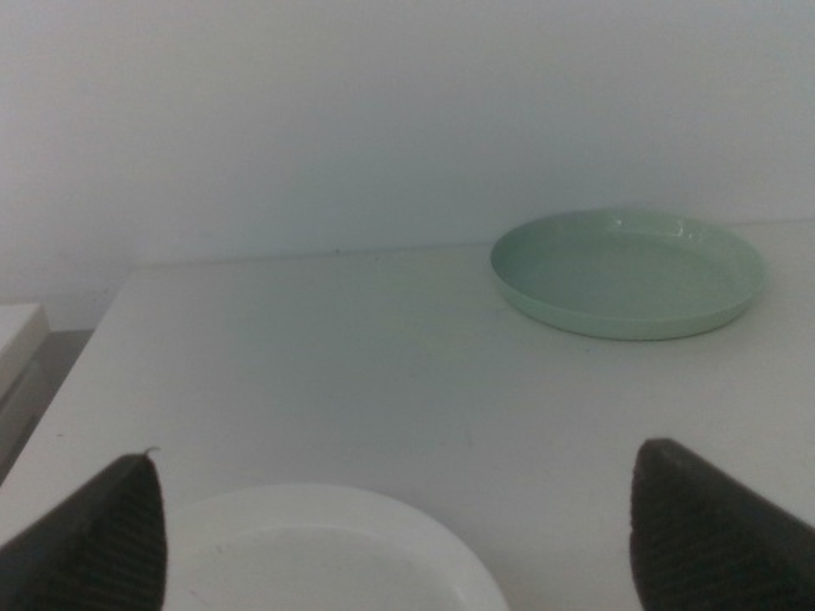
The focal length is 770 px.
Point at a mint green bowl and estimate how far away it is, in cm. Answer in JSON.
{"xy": [617, 274], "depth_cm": 56.1}
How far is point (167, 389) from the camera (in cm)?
47.7
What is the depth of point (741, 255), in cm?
55.0
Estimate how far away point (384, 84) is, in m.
0.579
